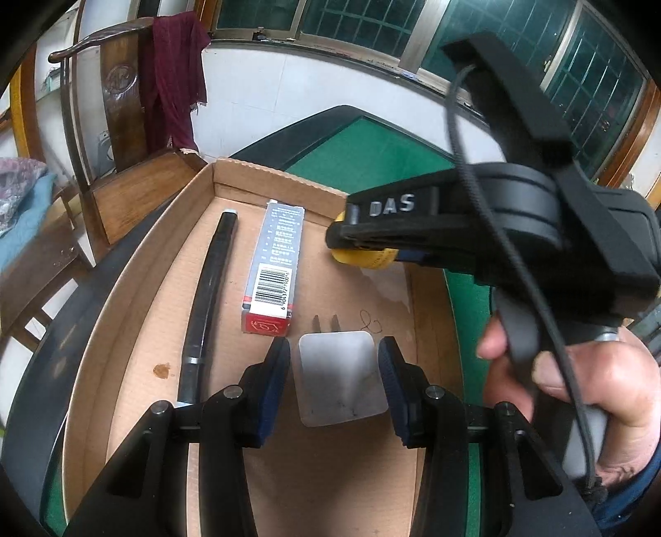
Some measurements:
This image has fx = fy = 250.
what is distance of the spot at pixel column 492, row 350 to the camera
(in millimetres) 83
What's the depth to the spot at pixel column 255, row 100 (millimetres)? 1088
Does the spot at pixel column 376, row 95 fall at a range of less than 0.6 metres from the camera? No.
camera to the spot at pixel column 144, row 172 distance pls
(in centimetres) 55.7
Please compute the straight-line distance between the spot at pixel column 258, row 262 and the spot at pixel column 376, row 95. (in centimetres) 120.1
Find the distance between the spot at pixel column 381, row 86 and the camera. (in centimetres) 90.1
